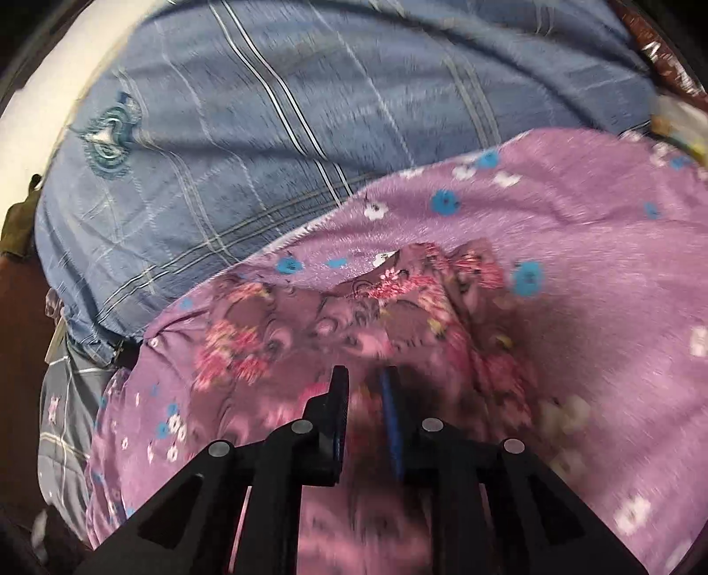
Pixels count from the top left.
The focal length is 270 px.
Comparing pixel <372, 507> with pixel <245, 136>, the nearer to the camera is pixel <372, 507>.
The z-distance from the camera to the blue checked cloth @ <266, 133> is 7.9 inches.
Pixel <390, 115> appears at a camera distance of 7.5 inches.
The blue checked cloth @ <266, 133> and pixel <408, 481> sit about 10.5 inches from each other.
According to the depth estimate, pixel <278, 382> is 5.8 inches from the camera.
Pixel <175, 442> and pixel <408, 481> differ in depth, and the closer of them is pixel <408, 481>.
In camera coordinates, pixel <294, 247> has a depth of 10.0 inches.
